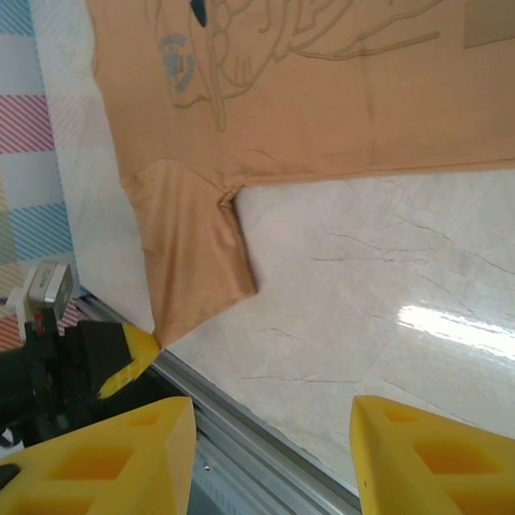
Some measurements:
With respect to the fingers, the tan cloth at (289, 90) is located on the right.
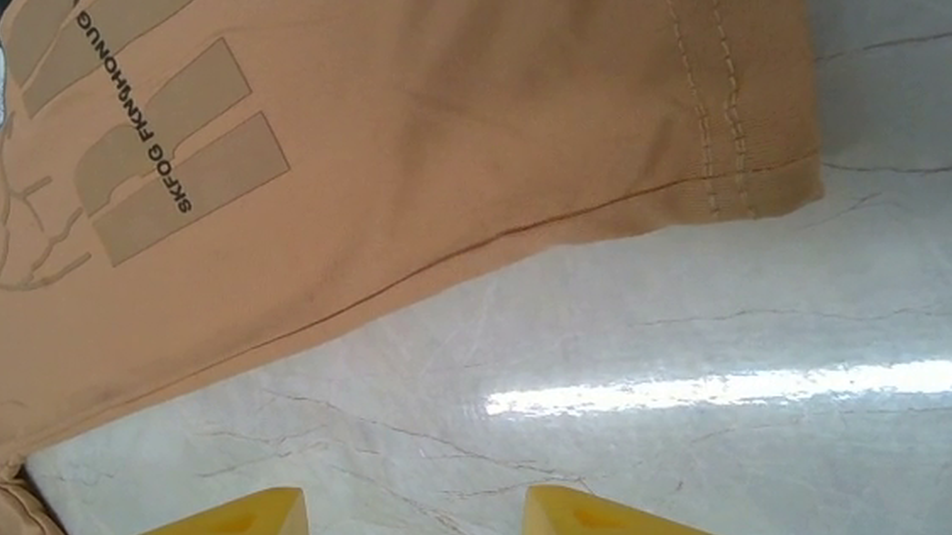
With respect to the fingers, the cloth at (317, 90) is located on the left.
